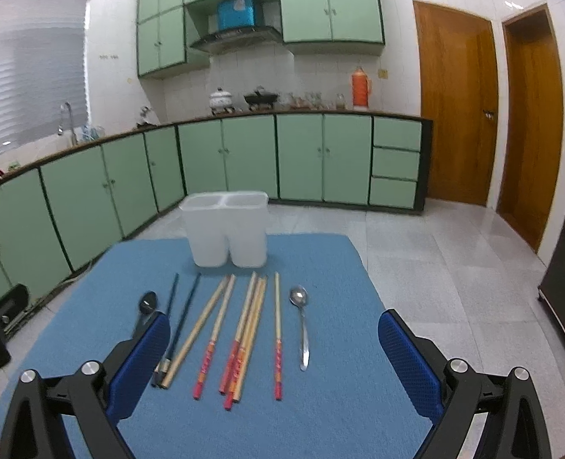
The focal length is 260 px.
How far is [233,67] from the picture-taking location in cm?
224.7

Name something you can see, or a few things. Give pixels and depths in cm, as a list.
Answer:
- silver metal spoon (303,326): 33.8 cm
- plain pale wooden chopstick (198,330): 33.0 cm
- blue mat (315,436): 19.4 cm
- white plastic two-compartment holder (228,233): 44.7 cm

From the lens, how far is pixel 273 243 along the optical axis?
0.555 meters

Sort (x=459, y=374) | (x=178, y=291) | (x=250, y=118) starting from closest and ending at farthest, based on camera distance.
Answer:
(x=459, y=374) → (x=178, y=291) → (x=250, y=118)

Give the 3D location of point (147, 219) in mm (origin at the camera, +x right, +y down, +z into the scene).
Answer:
(-1083, -85, 1878)

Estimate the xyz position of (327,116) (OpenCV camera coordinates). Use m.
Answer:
(0.336, -0.831, 1.767)

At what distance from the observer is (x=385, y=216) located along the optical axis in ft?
6.326

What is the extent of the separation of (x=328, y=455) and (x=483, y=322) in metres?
1.138

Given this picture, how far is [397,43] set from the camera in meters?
1.752

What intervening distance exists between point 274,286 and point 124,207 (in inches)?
65.34

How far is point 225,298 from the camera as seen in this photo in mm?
392

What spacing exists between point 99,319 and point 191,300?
0.172 meters

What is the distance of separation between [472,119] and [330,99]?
144.6 centimetres

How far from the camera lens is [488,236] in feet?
5.132

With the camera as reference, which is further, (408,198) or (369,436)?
(408,198)

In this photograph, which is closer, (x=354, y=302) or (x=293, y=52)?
(x=354, y=302)

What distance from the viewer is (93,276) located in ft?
1.457

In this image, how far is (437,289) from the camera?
1114mm
